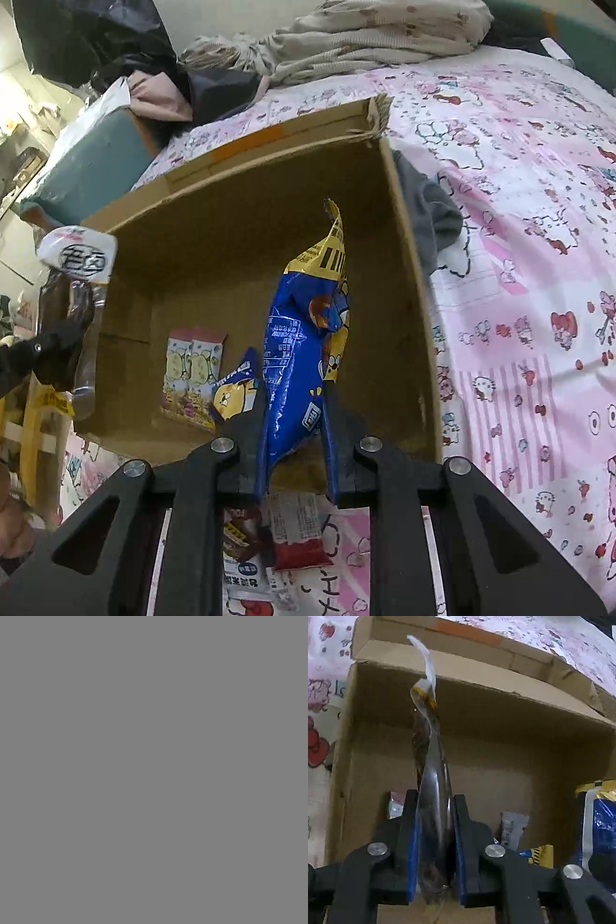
**Question:** For this image, determine the depth of the open cardboard box at 487,702. A rough figure will do. Answer in a sentence.
**Answer:** The depth at the open cardboard box at 487,702 is 20 cm.

**Question:** If I'm looking through this camera, how far away is the point at 393,763? A rough figure will do. Answer in a sentence.
**Answer:** The point at 393,763 appears at a camera distance of 25 cm.

**Question:** quick check: the point at 323,661 or the point at 342,842 closer to cam? Answer in a sentence.
**Answer:** Of the two, the point at 323,661 and the point at 342,842, the one nearest the camera is the point at 342,842.

**Question:** Please estimate how far the point at 465,684 lies from the open cardboard box at 487,702. A rough figure will do. Answer in a sentence.
**Answer:** The 3D distance between the point at 465,684 and the open cardboard box at 487,702 comes to 3 cm.

**Question:** Find the distance between the point at 465,684 and the camera. A rough figure will do. Tell me briefly.
**Answer:** The point at 465,684 sits 18 cm from the camera.

**Question:** Which is farther from the spot the photo was taken from, the point at 392,743 or the point at 407,817? Answer in a sentence.
**Answer:** Looking at the point at 392,743 and the point at 407,817, the one further back is the point at 392,743.

